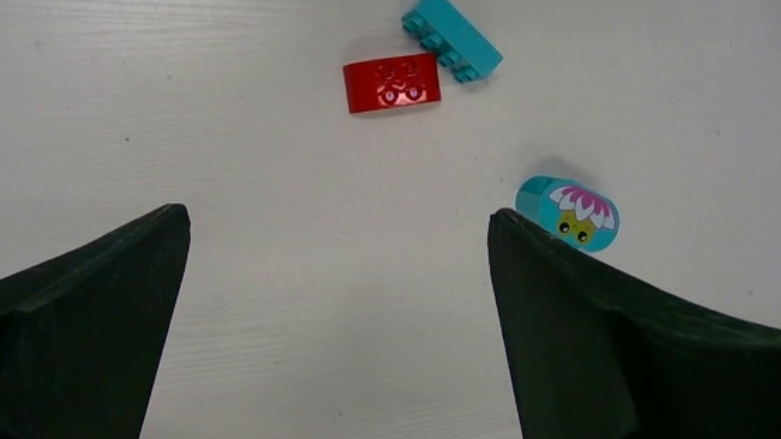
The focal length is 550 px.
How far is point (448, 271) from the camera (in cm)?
37.7
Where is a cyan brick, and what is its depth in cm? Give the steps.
Pixel: (452, 34)
Endpoints: (415, 4), (488, 77)
Size in the image = sqrt((488 - 415)^2 + (77 - 4)^2) = 103 px
True size ≈ 6.4 cm
Distance = focal length * true size / size in the image = 550 * 6.4 / 103 = 34.2 cm
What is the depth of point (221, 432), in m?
0.351
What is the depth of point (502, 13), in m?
0.379
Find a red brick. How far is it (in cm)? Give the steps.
Pixel: (393, 82)
Endpoints: (346, 89), (439, 76)
Size in the image = sqrt((439 - 346)^2 + (89 - 76)^2) = 94 px
True size ≈ 6.0 cm
Distance = focal length * true size / size in the image = 550 * 6.0 / 94 = 35.1 cm
